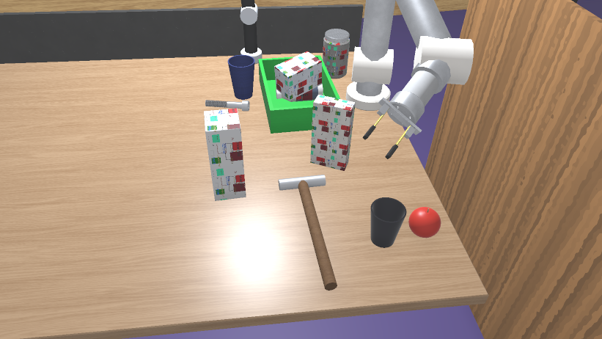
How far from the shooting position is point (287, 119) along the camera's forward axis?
1222 millimetres

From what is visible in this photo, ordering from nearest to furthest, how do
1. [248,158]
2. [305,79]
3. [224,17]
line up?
[248,158], [305,79], [224,17]

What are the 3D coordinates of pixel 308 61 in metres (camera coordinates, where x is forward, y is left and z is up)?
(1.271, -0.021, 0.306)

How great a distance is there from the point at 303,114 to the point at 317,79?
14.7 cm

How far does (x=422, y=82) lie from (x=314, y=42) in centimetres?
85.5

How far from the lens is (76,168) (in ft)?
3.65

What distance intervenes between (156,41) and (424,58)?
107.0cm

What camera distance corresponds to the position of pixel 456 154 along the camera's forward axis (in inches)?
69.01

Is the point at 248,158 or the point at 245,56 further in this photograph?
the point at 245,56

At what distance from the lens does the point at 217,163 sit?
0.97 metres

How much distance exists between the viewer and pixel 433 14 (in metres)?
1.02

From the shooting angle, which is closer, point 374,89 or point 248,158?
point 248,158

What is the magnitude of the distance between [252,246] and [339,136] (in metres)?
0.33

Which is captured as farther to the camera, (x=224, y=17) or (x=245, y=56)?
(x=224, y=17)

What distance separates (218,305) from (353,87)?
2.636 ft

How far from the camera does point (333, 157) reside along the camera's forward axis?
3.646 feet

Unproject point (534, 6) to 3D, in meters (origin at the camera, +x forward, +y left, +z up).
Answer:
(1.233, -0.638, 0.444)

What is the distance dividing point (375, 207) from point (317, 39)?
3.241 feet

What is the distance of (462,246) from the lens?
37.37 inches

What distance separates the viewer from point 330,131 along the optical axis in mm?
1066

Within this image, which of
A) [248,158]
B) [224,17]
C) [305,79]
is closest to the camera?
[248,158]

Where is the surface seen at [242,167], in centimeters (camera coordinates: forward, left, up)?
(98.7, 12.9, 0.4)

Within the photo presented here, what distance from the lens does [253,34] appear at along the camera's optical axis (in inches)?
58.80
